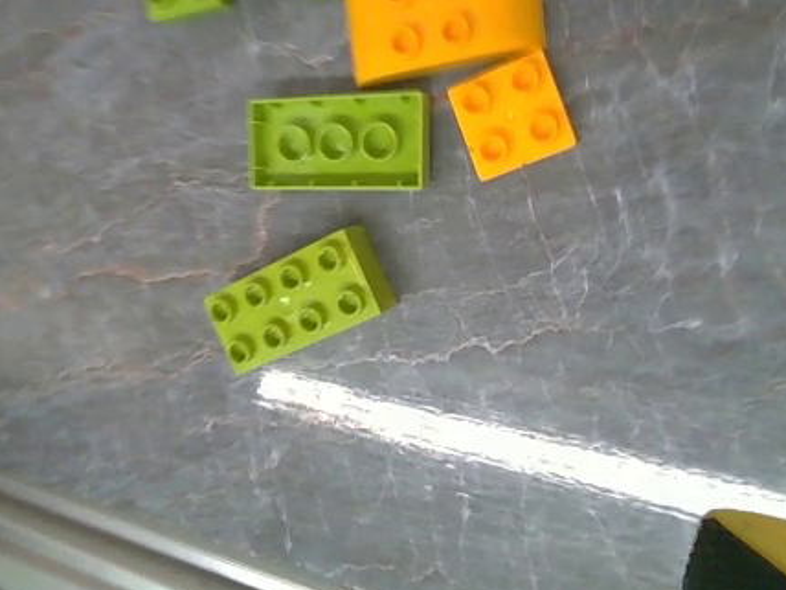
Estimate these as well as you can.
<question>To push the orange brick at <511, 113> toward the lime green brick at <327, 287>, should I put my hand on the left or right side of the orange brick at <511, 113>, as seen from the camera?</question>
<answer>right</answer>
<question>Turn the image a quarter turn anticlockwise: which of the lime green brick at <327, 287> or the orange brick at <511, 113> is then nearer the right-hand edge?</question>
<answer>the lime green brick</answer>
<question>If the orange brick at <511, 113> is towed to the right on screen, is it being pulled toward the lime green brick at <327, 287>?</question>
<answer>no</answer>
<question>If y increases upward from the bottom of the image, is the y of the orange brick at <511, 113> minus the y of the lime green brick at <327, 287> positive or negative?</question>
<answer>positive</answer>
